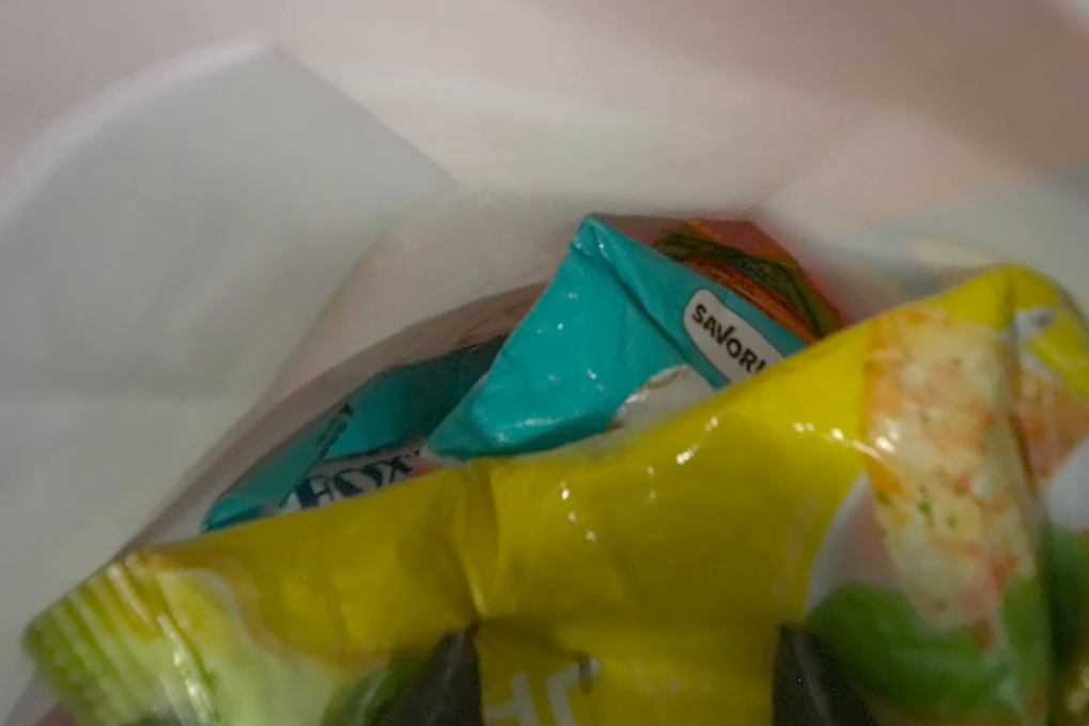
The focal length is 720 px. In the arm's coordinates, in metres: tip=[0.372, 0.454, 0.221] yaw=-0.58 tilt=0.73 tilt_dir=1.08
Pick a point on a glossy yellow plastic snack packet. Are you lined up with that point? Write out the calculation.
Glossy yellow plastic snack packet: at (915, 493)
Going straight down, the gripper lands at: (622, 671)
Offset right in the image: about 0.034 m
Offset up in the image: about 0.021 m
Image right, in the arm's axes = (cos(yaw), sin(yaw)) = (cos(-0.58), sin(-0.58)) = (0.836, -0.548)
Image up, in the arm's axes = (-sin(yaw), cos(yaw)) = (0.548, 0.836)
Move = offset right * image right + offset up * image up = 0.034 * (0.836, -0.548) + 0.021 * (0.548, 0.836) = (0.040, -0.001) m
Target = tip + move = (0.372, 0.454) + (0.040, -0.001) = (0.412, 0.453) m
Length of the move = sqrt(0.040^2 + (-0.001)^2) = 0.040 m
Lined up (within 0.02 m)? 0.040 >= 0.02, so no
